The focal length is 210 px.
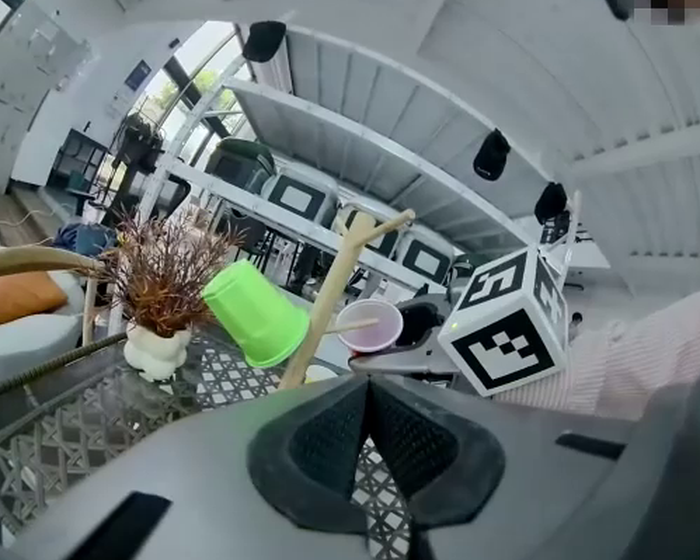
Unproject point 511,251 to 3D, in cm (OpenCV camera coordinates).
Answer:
(94.3, -16.1, 103.9)

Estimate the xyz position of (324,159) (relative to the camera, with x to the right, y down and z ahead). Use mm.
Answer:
(-150, -683, 1098)

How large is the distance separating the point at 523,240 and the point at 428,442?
1121 mm

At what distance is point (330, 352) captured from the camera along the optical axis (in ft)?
2.49

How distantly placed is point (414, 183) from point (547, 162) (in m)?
1.75

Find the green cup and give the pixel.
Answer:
(256, 312)

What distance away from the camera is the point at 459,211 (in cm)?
94.0

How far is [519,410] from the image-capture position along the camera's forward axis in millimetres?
58

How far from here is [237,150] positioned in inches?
31.55

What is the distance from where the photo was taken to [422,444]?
6.7cm

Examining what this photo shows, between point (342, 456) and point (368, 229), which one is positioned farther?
point (368, 229)

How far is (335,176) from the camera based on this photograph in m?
1.24

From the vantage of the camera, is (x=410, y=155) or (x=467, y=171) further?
(x=467, y=171)

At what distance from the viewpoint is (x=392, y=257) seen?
36.63 inches

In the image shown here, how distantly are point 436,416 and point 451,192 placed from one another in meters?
0.93

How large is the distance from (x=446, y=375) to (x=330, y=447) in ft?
0.39

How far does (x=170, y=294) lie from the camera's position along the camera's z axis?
0.778 ft

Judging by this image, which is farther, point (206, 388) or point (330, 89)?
point (330, 89)
